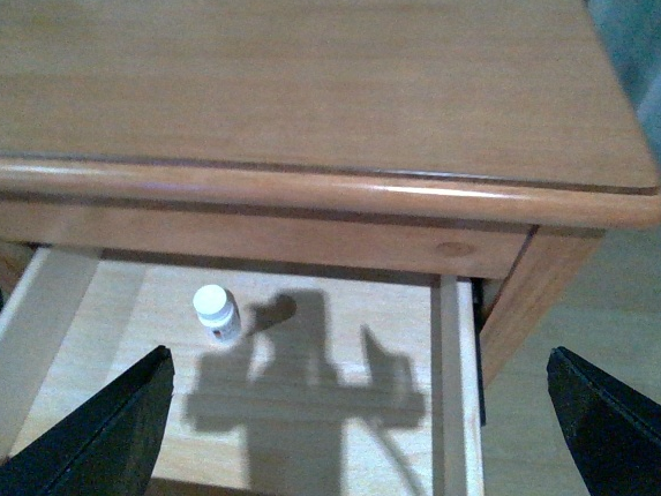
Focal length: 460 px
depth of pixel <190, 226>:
11.6 in.
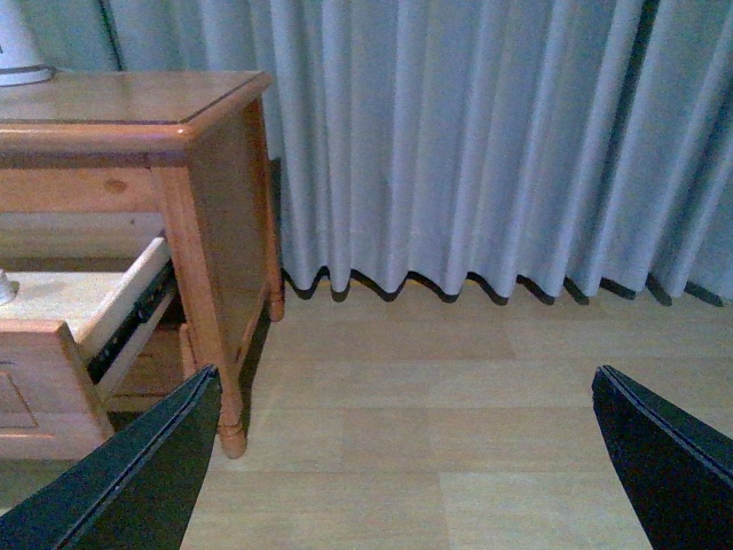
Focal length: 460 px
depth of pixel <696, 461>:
2.8 in.
